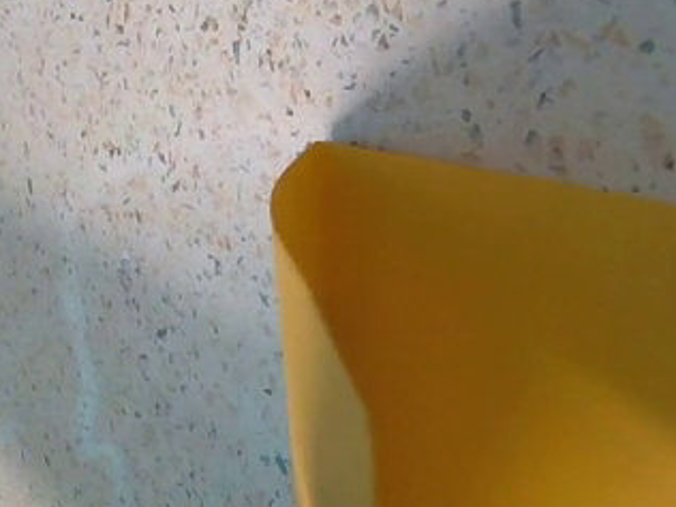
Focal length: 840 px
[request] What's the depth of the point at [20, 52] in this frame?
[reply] 24.7cm
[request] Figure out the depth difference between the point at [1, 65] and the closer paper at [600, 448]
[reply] 14.5cm
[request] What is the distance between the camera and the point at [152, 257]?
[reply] 20.7cm
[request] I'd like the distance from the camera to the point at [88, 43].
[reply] 21.3cm
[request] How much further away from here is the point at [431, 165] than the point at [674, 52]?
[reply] 3.0cm
